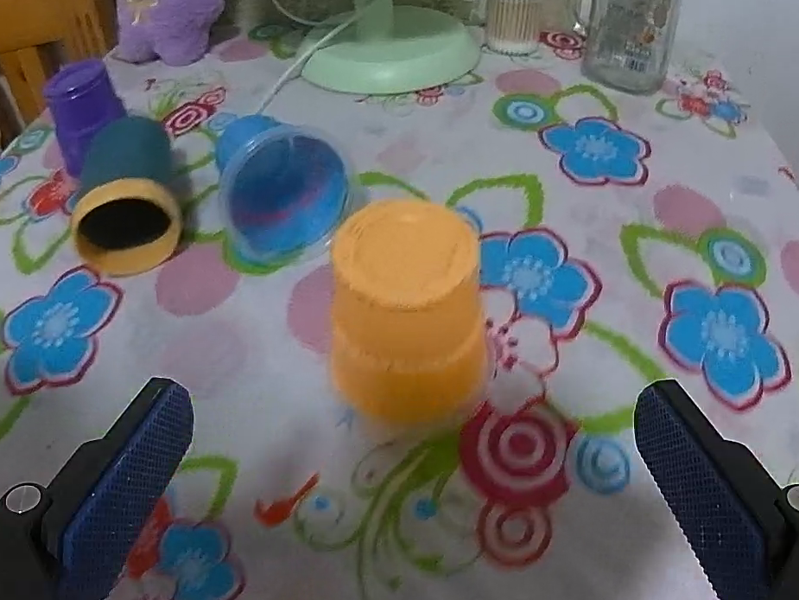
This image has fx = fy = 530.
To widen the gap between the plush toy near x=169, y=1 and the orange cup near x=409, y=360 by nudging only the orange cup near x=409, y=360, which side of the orange cup near x=409, y=360 do you touch, left or right, in the camera's view?
Answer: Left
Making a collage where they overlap and the real depth order is kept, which of the purple cup near x=83, y=102 or the orange cup near x=409, y=360 goes in front?
Answer: The orange cup
Which way, left or right in the image, would the purple cup near x=83, y=102 be shoved if the orange cup near x=409, y=360 were pushed straight into it?
Answer: Left
First claim: the orange cup near x=409, y=360 is nearer the camera than the plush toy near x=169, y=1. Second claim: the plush toy near x=169, y=1 is nearer the camera than the orange cup near x=409, y=360. Which is true, the first claim or the second claim?
Answer: The first claim
